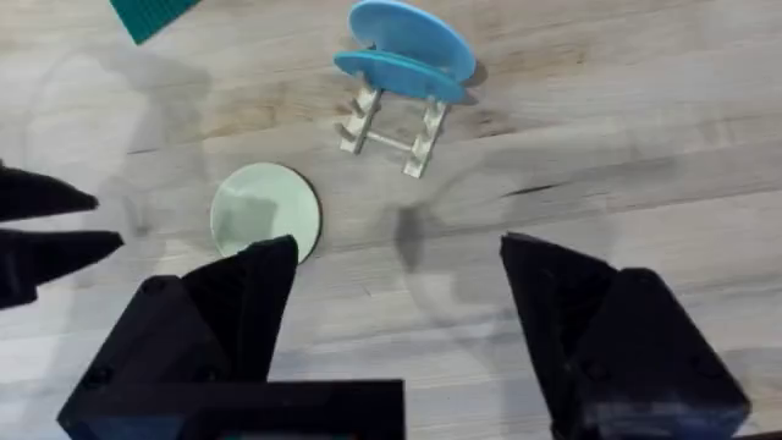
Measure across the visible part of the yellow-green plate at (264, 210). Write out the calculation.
Real span ≈ 11.9 cm
Opposite edges: (210, 206), (322, 215)
Span in pixels = √((322 − 210)² + (215 − 206)²) = 112 px
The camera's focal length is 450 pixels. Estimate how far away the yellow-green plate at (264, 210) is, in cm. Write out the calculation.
Distance from the camera = focal length × real span / span in pixels = 450 × 11.9 / 112 = 47.8 cm
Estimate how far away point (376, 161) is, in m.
0.45
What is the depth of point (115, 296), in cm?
48.1
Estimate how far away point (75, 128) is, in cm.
48.6
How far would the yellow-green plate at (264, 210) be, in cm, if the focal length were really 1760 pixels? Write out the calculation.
Distance from the camera = focal length × real span / span in pixels = 1760 × 11.9 / 112 = 187.0 cm
